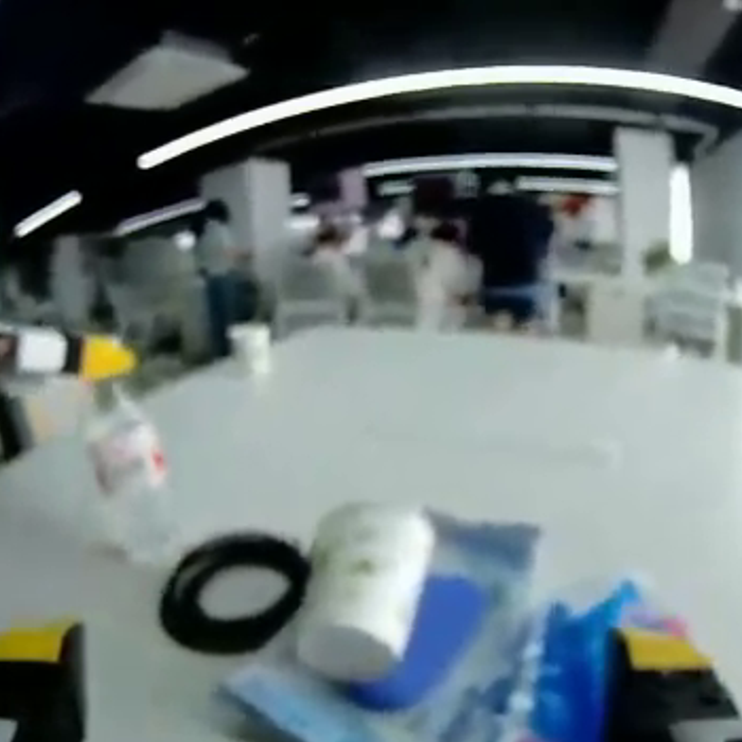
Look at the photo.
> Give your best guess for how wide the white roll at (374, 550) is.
I'd estimate 5.6 centimetres.
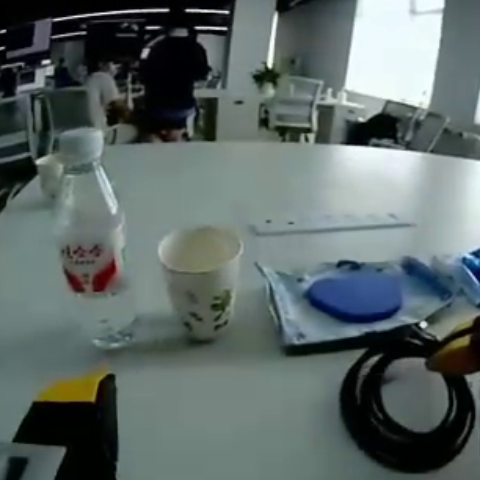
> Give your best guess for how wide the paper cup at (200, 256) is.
I'd estimate 5.4 centimetres.
